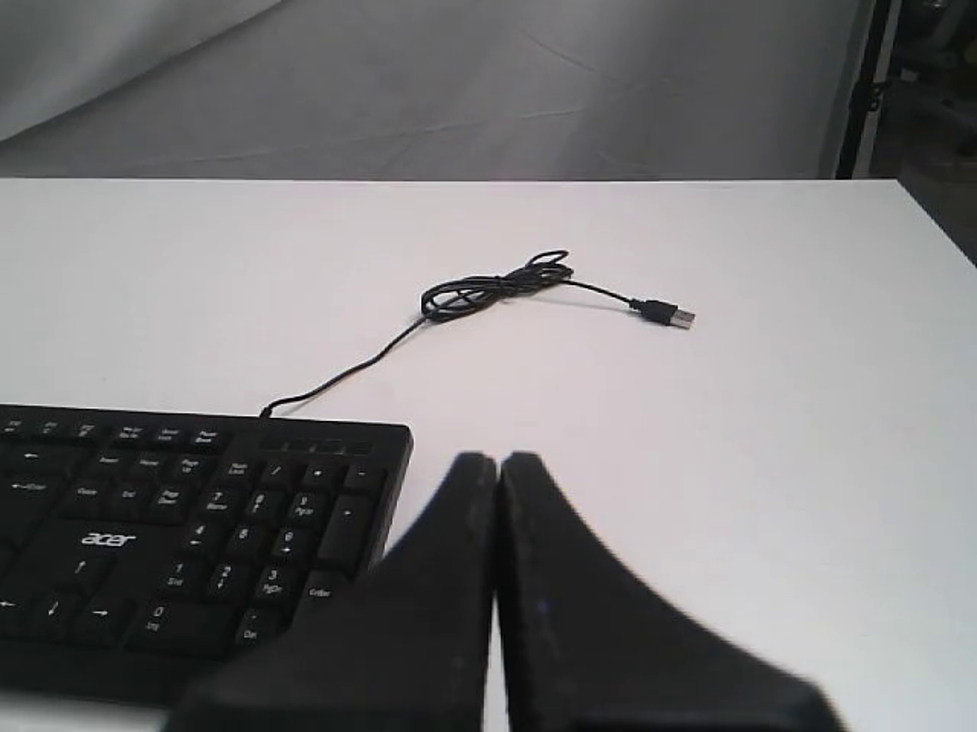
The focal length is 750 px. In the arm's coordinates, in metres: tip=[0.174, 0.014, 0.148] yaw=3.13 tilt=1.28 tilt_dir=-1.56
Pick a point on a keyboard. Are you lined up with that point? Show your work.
Keyboard: pixel (171, 540)
Spot straight below the gripper: below the image
Gap right in the image ≈ -0.136 m
Gap up in the image ≈ 0.123 m
Image right, in the arm's axes = (cos(yaw), sin(yaw)) = (cos(3.13), sin(3.13)) = (-1.000, 0.012)
Image up, in the arm's axes = (-sin(yaw), cos(yaw)) = (-0.012, -1.000)
Move = gap right × image right + gap up × image up = -0.136 × (-1.000, 0.012) + 0.123 × (-0.012, -1.000) = (0.135, -0.125) m
Target = tip + move = (0.174, 0.014) + (0.135, -0.125) = (0.309, -0.111) m
Length of the move = √(0.135² + (-0.125)²) = 0.184 m
Lined up (within 0.02 m)? 0.184 ≥ 0.02, so no
